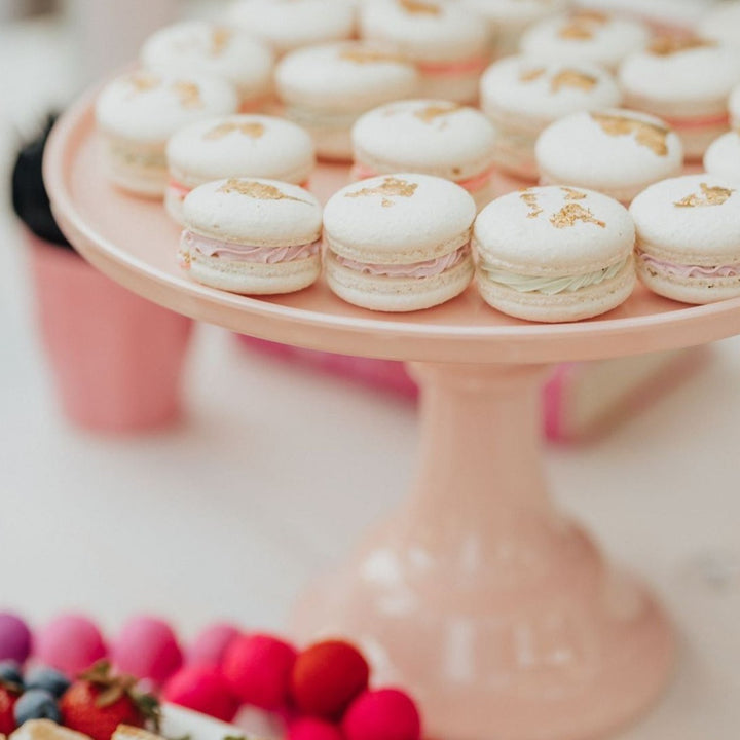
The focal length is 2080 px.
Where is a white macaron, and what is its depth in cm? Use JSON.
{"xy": [554, 253], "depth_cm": 59.9}
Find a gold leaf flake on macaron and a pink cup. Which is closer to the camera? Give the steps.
Gold leaf flake on macaron: at (256, 190), depth: about 62.0 cm
Pink cup: at (106, 345), depth: about 85.7 cm
Comparison: 62.0 < 85.7
Answer: gold leaf flake on macaron
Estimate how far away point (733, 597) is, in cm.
77.5
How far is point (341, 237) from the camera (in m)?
0.608
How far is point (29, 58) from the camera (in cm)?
115.4
